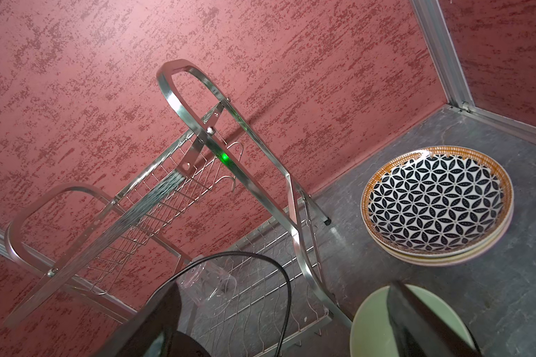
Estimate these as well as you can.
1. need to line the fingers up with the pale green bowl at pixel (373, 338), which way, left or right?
right
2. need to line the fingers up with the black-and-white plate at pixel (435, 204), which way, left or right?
right
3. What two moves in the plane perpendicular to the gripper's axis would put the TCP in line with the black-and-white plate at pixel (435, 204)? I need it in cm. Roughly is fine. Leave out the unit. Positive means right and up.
25, -14
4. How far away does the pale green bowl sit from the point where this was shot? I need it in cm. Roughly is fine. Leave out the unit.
27
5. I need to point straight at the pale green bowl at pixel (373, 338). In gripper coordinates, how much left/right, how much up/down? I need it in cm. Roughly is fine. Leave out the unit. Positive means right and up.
11, -21
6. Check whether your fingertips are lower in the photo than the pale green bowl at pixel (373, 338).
no
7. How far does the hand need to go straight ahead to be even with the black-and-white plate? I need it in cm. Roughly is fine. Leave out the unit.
25
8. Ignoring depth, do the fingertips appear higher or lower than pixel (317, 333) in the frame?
higher
